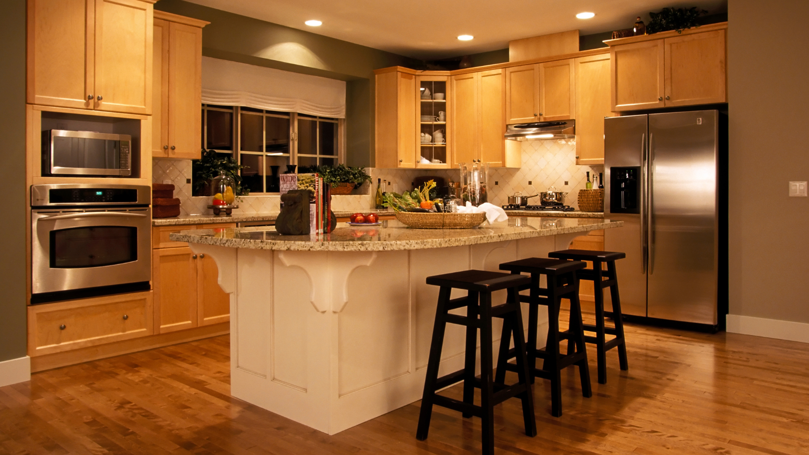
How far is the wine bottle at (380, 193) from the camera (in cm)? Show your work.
Edges: (379, 178), (379, 208)
Actual size ≈ 33.0 cm
Apparent size = 208 − 178 = 30 px
Focal length ≈ 610 px
Distance = focal length × actual size ÷ apparent size = 610 × 33.0 ÷ 30 = 671.0 cm
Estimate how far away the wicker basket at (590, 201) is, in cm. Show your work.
Edges: (577, 200), (603, 200)
Actual size ≈ 23.7 cm
Apparent size = 603 − 577 = 26 px
Distance = focal length × actual size ÷ apparent size = 610 × 23.7 ÷ 26 = 556.0 cm
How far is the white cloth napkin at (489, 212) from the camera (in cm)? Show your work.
Edges: (458, 206), (503, 220)
Actual size ≈ 26.2 cm
Apparent size = √((503 − 458)² + (220 − 206)²) = 47 px
Distance = focal length × actual size ÷ apparent size = 610 × 26.2 ÷ 47 = 340.0 cm
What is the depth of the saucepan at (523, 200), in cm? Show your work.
Edges: (508, 203), (538, 194)
Actual size ≈ 32.4 cm
Apparent size = √((538 − 508)² + (203 − 194)²) = 31 px
Distance = focal length × actual size ÷ apparent size = 610 × 32.4 ÷ 31 = 637.5 cm
